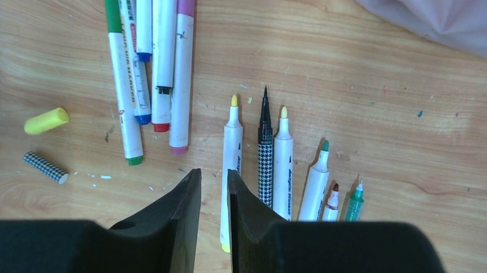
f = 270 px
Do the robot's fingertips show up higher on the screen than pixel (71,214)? Yes
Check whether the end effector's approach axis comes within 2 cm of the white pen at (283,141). No
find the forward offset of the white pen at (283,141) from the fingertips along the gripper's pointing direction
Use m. 0.033 m
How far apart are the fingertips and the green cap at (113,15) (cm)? 12.6 cm
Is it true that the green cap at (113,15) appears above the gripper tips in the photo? Yes
